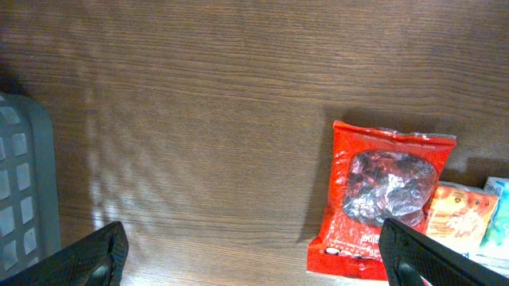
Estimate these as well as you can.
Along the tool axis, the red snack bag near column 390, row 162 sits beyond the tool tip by 14.0 centimeters.
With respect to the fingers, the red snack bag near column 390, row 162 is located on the right.
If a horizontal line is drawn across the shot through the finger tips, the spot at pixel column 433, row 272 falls below it.
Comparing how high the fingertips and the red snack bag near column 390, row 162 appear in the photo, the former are lower.
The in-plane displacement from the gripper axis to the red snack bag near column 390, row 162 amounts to 12.7 centimeters to the right and 5.1 centimeters down.
